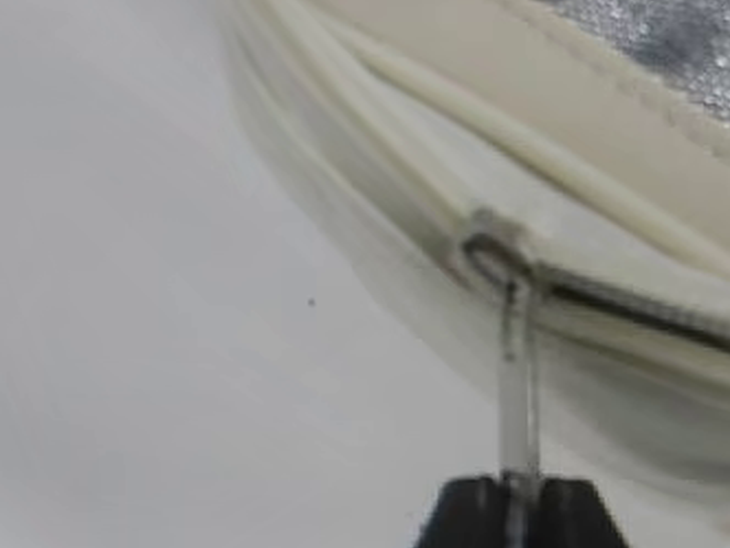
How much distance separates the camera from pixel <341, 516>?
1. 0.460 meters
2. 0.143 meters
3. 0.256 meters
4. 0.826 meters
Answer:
3
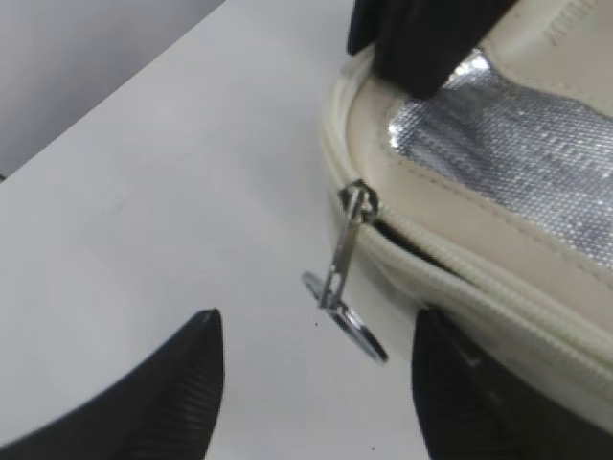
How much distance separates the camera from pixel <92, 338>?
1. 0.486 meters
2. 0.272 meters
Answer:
2
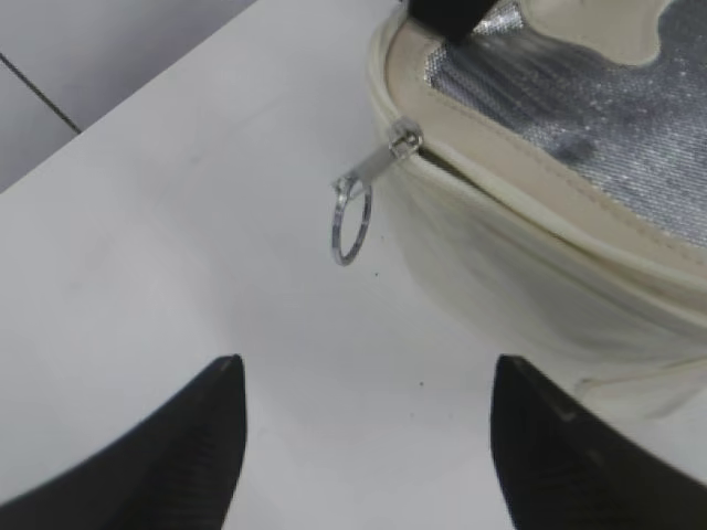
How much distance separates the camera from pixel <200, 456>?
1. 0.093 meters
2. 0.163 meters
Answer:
1
